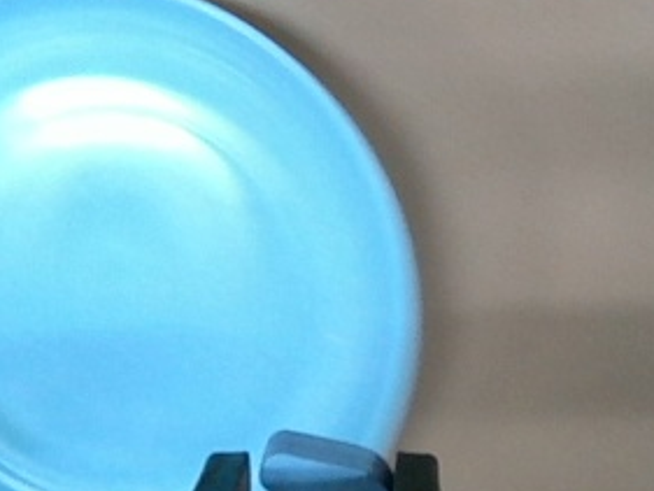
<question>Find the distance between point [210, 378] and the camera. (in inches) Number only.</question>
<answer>12</answer>
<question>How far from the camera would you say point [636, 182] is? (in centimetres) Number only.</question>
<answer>28</answer>
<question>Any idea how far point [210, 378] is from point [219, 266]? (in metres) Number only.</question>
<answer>0.04</answer>
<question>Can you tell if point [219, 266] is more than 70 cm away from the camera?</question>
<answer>no</answer>
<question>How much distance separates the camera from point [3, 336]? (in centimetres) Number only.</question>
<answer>31</answer>
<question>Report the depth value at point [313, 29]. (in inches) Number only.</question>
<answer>11</answer>
